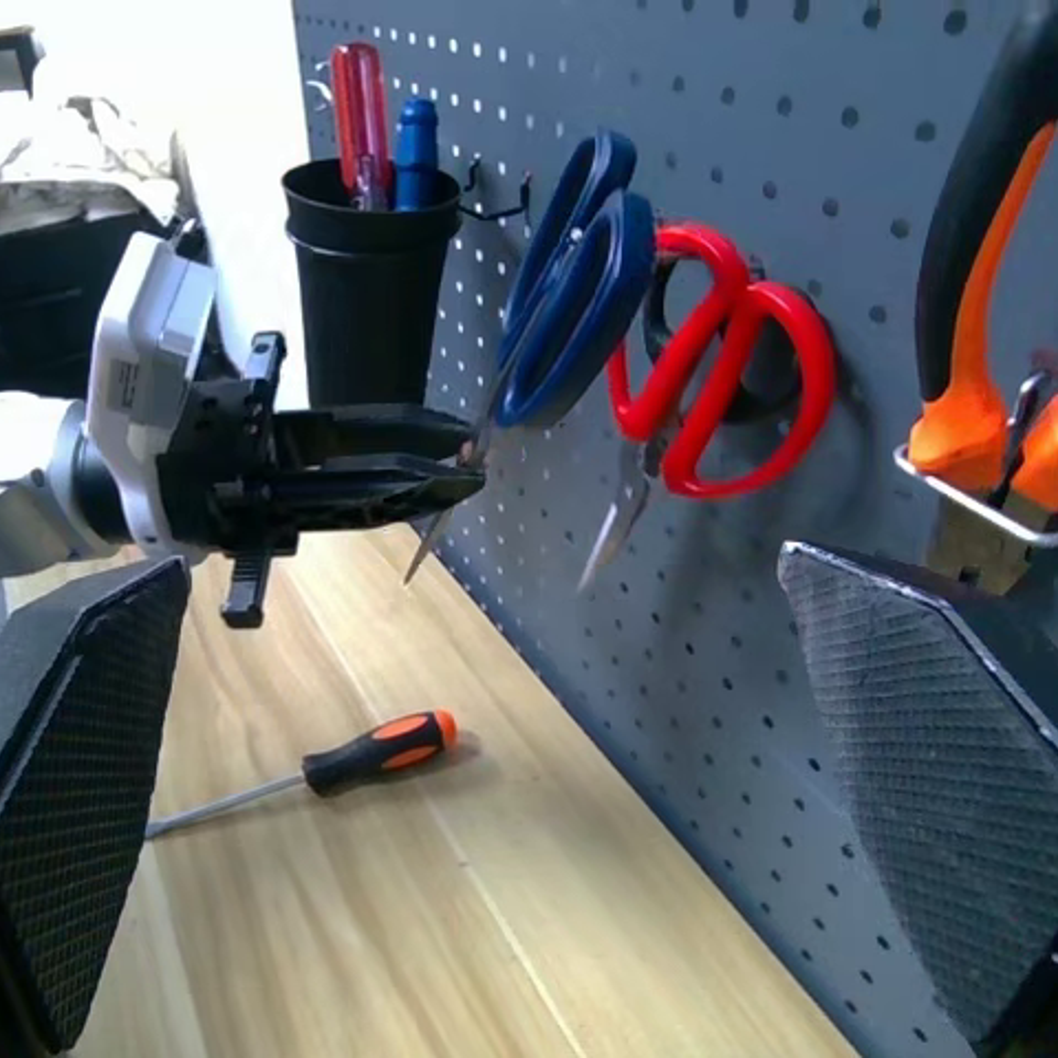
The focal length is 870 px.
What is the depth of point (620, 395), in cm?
31.0
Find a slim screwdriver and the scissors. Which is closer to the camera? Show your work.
Slim screwdriver: at (402, 743), depth ≈ 45.8 cm
Scissors: at (666, 441), depth ≈ 31.0 cm
Compare the depths: 31.0 < 45.8
Closer to the camera: scissors
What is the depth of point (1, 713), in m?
0.067
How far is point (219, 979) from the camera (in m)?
0.373
